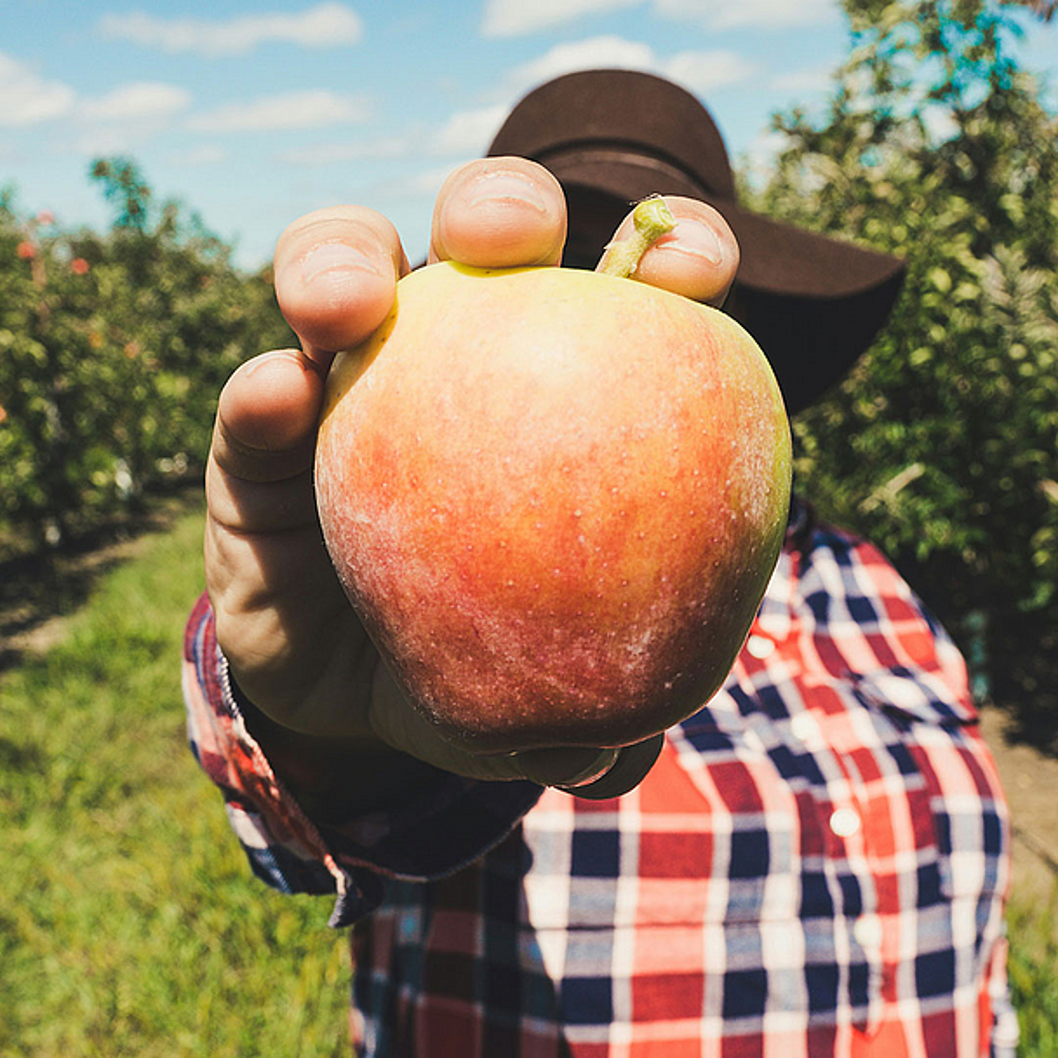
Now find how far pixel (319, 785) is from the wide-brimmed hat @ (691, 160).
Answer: 0.529 m
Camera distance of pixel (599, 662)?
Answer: 0.564 m
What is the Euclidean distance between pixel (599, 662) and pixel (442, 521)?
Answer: 0.083 m
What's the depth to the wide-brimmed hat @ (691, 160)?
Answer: 1.015 m
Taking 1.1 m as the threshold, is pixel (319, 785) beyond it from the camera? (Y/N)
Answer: N
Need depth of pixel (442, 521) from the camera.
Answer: 0.568 m
